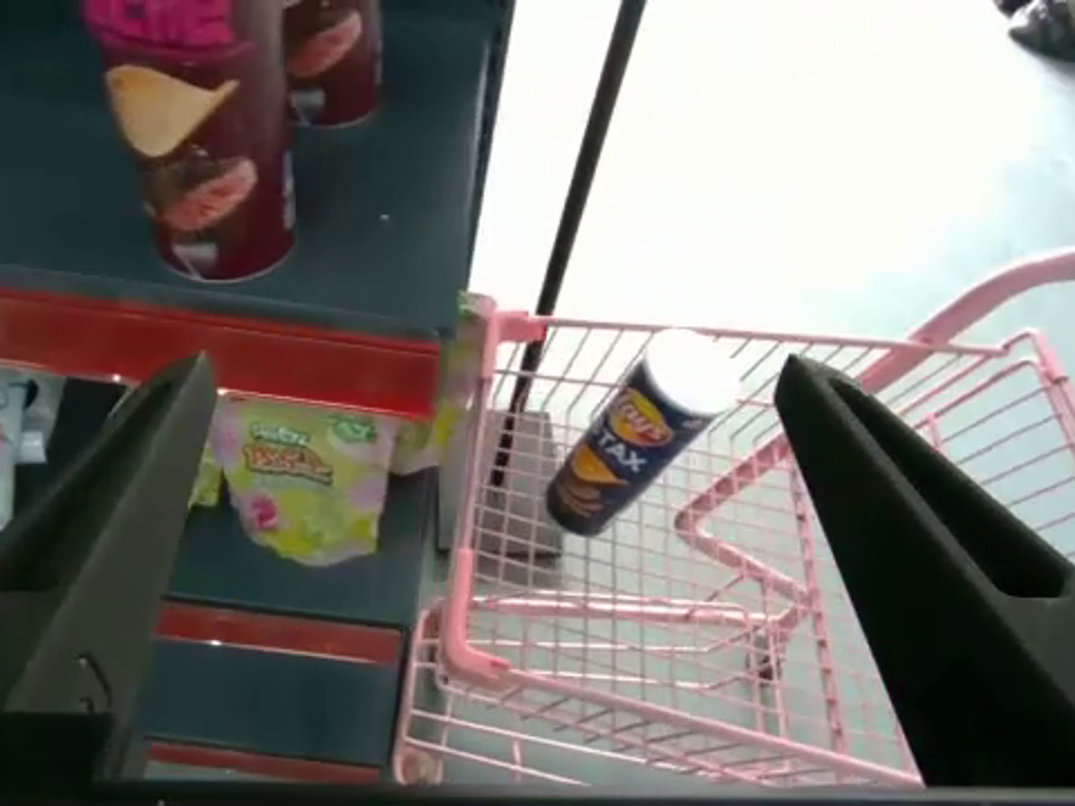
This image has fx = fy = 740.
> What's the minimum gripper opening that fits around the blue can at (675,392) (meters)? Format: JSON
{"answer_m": 0.059}
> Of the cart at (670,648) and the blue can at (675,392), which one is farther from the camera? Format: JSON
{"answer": "cart"}
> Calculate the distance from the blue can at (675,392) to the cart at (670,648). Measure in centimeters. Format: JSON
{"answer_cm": 81.1}
